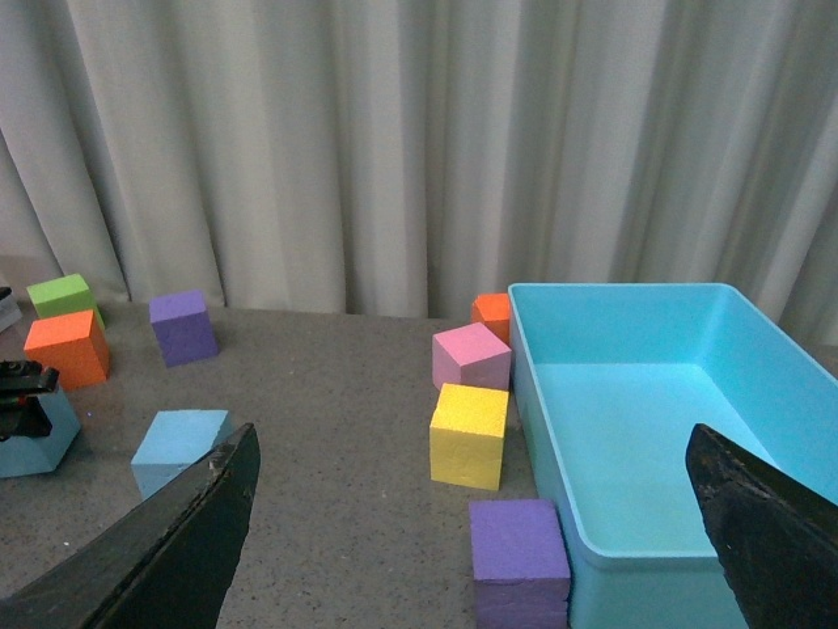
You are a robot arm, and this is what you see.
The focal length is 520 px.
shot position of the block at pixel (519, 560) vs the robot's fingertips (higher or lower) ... lower
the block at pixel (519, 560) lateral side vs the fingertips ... right
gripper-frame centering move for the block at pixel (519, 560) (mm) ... 53 to the right, then 218 down
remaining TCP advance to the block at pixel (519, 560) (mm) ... 128
